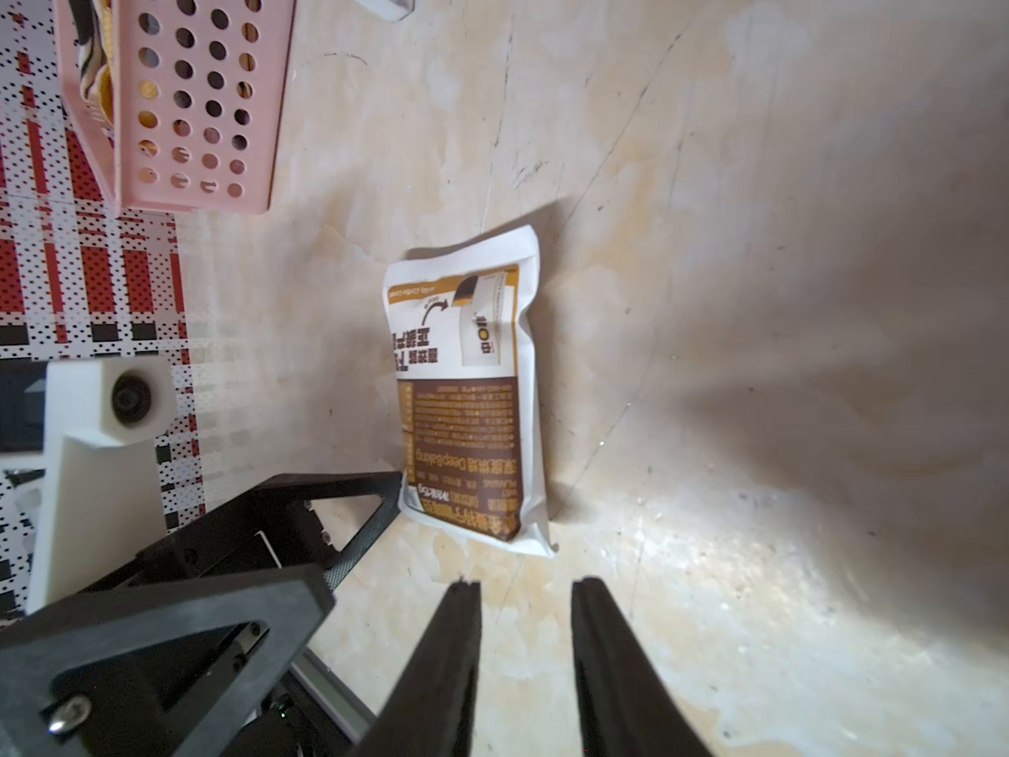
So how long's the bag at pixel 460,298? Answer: 10.9 cm
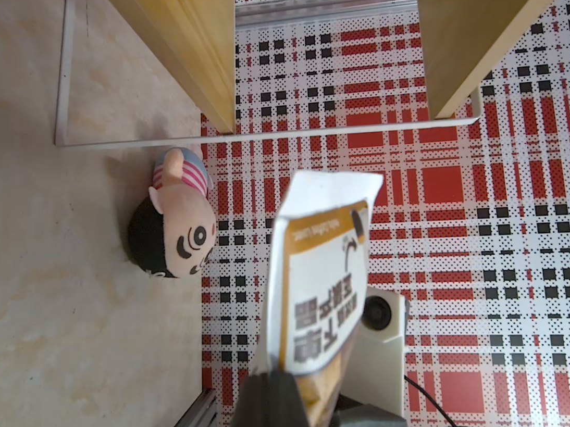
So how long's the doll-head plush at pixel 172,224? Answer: 15.5 cm
